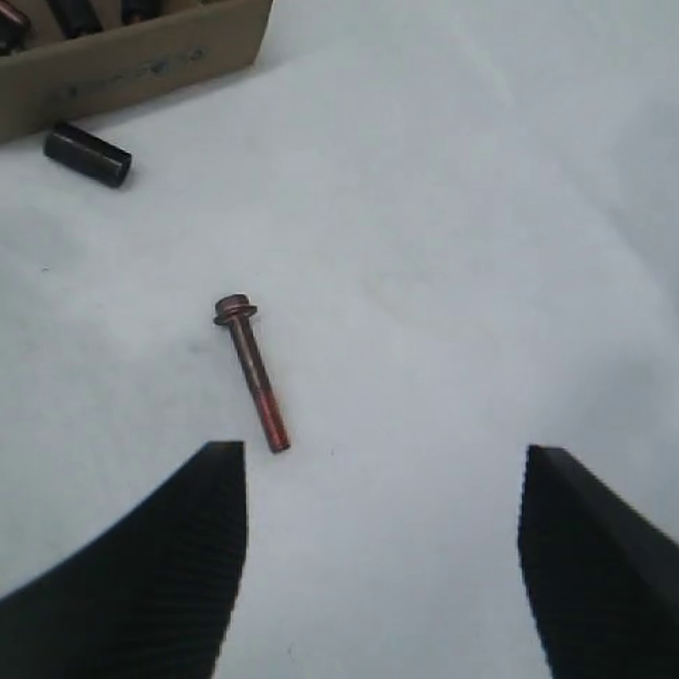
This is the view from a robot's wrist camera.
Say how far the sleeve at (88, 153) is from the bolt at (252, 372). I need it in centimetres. ~12.3 cm
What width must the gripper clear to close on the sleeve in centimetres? The sleeve: about 1.7 cm.
